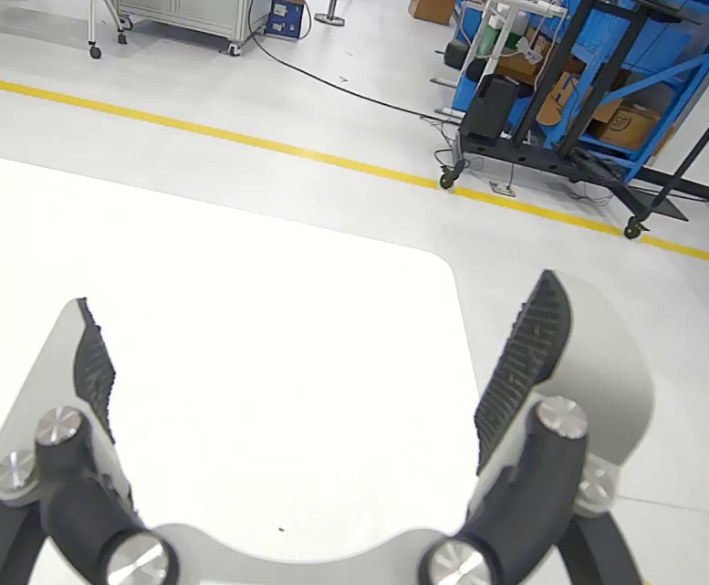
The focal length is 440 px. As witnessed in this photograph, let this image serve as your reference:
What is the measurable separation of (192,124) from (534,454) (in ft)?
7.618

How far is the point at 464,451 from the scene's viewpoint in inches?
13.88

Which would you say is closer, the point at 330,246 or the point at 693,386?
the point at 330,246

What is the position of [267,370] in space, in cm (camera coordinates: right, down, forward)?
(-6.7, 6.3, 34.7)

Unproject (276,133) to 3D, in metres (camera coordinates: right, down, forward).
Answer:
(-0.392, -0.823, 2.233)

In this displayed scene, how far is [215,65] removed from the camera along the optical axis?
2.700 m

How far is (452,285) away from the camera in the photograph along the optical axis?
1.608 ft

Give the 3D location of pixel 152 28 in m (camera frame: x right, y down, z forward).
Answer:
(-1.436, -1.927, 2.909)

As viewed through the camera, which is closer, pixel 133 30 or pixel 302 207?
pixel 302 207

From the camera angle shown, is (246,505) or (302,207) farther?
(302,207)

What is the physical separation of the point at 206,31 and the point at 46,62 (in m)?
1.153

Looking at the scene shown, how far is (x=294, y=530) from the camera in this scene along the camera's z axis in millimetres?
274

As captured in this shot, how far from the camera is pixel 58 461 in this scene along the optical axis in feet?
0.226

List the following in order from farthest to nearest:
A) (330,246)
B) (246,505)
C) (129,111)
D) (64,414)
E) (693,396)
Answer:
1. (129,111)
2. (693,396)
3. (330,246)
4. (246,505)
5. (64,414)

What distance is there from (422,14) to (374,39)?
1862 millimetres

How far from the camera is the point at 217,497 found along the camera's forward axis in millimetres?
271

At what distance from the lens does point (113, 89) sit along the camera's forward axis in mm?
2123

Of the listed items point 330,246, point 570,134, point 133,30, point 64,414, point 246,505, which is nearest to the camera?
point 64,414

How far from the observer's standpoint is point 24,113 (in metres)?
1.751

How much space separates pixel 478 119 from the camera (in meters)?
2.230

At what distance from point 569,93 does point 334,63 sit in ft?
5.533

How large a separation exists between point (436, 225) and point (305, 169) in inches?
25.18

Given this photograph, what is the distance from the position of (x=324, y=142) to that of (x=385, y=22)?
10.570 feet
